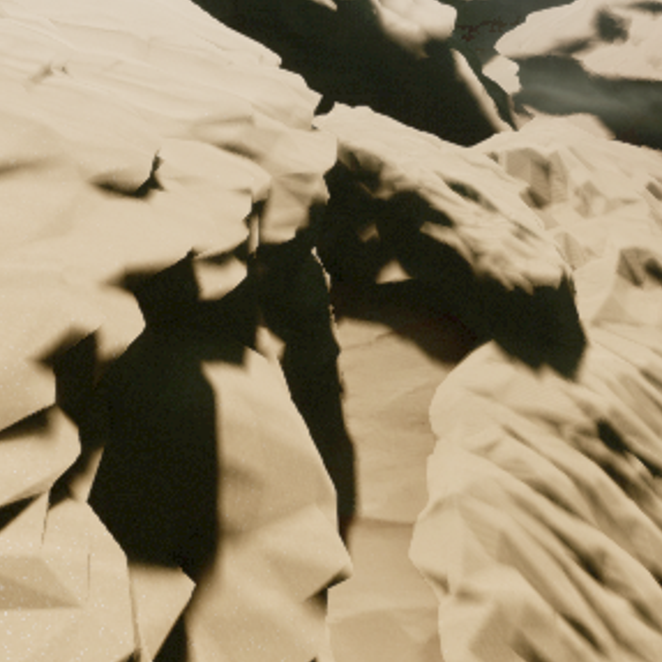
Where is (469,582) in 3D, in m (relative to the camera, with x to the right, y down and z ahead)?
(1.75, 3.16, 10.85)

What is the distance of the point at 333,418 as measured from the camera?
39.4 feet

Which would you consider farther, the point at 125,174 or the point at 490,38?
the point at 490,38

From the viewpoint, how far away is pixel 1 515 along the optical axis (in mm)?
5130

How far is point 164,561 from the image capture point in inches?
274

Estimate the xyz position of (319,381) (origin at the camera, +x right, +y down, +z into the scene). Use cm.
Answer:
(-22, 68, 1176)

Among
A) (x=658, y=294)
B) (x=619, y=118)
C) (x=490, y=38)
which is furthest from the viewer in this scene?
(x=490, y=38)

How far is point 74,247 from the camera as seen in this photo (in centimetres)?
689

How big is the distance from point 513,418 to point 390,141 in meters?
5.94

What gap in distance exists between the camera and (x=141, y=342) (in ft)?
25.9

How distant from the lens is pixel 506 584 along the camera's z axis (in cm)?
1105

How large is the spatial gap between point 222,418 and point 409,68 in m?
15.9

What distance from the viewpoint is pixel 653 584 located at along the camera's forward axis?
12.4 metres

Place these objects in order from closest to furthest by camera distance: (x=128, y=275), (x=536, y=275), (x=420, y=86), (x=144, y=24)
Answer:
(x=128, y=275)
(x=144, y=24)
(x=536, y=275)
(x=420, y=86)

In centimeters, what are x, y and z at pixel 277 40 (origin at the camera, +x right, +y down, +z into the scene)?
(-146, -804, 1921)

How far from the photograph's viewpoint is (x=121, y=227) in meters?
7.40

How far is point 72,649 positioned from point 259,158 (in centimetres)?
773

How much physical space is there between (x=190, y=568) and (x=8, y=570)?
2581 millimetres

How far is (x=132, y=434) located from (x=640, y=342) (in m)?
11.0

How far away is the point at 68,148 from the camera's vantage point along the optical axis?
299 inches

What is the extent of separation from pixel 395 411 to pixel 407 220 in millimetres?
3721

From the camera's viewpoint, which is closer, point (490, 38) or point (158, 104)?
point (158, 104)

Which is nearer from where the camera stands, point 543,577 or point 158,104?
point 158,104
